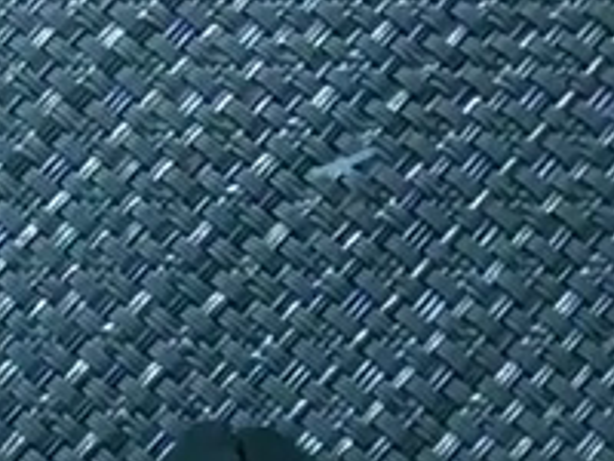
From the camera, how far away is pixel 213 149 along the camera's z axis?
11.3 centimetres

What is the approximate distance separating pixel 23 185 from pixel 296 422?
40 mm

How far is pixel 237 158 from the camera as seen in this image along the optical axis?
4.45 inches

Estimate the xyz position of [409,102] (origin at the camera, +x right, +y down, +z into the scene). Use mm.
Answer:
(11, -14, 117)

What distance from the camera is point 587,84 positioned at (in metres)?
0.121

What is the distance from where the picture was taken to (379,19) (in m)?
0.118

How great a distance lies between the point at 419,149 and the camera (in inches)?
4.58

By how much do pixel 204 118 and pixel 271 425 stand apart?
3.5 cm

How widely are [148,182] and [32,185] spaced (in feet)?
0.043

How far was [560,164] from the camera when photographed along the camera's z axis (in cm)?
11.8

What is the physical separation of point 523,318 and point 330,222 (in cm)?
2.4

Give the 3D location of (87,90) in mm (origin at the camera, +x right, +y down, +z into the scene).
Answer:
(-25, -16, 111)

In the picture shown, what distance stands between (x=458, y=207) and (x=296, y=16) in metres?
0.028

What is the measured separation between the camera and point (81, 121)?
11.1 cm

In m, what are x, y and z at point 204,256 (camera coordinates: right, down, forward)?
(-0.012, 0.003, 0.111)

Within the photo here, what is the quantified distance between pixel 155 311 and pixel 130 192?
0.045 ft

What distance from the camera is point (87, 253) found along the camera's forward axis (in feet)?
0.356

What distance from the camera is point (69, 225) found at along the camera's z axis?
0.357ft
